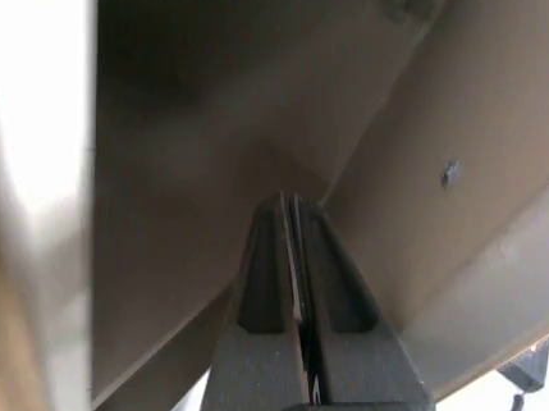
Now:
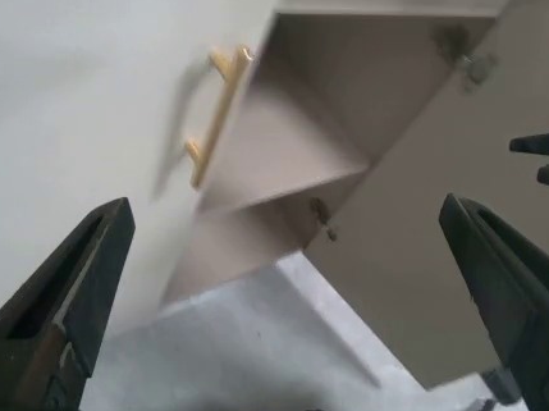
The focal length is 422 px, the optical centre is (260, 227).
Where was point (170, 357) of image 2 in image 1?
out of view
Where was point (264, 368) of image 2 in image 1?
out of view
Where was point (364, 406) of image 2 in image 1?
out of view
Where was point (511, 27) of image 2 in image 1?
out of view
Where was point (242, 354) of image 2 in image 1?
out of view
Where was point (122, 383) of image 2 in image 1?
out of view
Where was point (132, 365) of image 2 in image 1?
out of view
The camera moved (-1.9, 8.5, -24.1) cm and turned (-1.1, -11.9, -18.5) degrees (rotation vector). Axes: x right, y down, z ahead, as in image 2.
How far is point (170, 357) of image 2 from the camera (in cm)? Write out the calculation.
In image 1: out of view, so can't triangulate
Estimated depth ≈ 82.2 cm
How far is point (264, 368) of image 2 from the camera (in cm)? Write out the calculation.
In image 1: out of view, so can't triangulate
Estimated depth ≈ 90.2 cm
